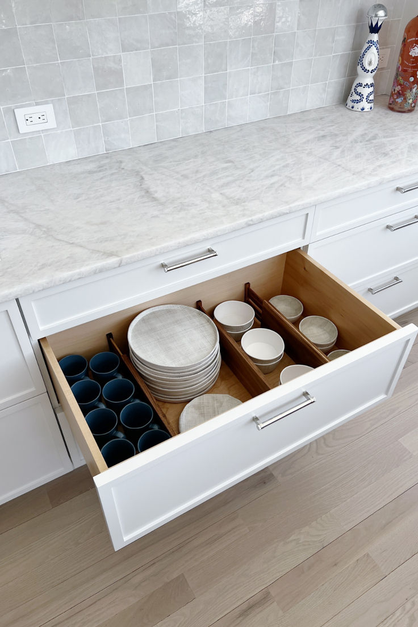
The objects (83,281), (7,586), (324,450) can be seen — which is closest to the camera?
(83,281)

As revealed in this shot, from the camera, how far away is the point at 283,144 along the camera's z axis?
153cm

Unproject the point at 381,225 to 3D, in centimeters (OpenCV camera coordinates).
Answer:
(57, -29, 153)

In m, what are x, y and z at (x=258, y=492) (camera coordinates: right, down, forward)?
(0.15, 0.55, 1.43)

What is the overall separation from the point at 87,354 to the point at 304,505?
2.58ft

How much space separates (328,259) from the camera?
4.88 ft

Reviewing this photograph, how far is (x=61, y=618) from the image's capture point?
1.19m

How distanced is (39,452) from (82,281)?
56 cm

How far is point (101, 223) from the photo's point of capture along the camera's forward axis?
115 cm

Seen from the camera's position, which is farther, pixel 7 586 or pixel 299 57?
pixel 299 57

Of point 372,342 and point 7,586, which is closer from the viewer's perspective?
point 372,342

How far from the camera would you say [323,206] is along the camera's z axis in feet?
4.31

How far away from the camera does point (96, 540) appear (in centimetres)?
133

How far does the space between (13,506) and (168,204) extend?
3.33 feet

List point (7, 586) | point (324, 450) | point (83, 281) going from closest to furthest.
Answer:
point (83, 281)
point (7, 586)
point (324, 450)

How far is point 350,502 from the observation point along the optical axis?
141 centimetres

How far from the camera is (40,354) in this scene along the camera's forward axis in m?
1.11

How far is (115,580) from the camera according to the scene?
1254mm

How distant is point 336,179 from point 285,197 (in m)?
0.19

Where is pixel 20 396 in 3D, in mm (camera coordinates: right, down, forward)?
(-463, 203, 1143)

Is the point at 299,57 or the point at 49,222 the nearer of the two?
the point at 49,222

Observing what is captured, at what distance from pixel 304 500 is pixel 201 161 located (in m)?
1.08

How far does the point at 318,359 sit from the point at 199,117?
91cm
